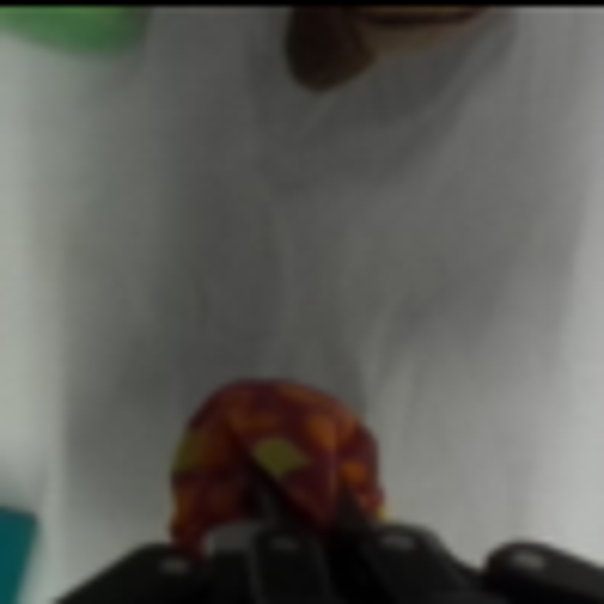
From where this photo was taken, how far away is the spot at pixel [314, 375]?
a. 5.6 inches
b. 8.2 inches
b
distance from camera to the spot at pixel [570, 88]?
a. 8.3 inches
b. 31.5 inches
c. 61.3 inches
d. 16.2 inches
a
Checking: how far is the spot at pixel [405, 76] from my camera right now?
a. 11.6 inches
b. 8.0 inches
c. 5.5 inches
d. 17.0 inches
b
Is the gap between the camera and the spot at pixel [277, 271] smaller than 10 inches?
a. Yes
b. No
a
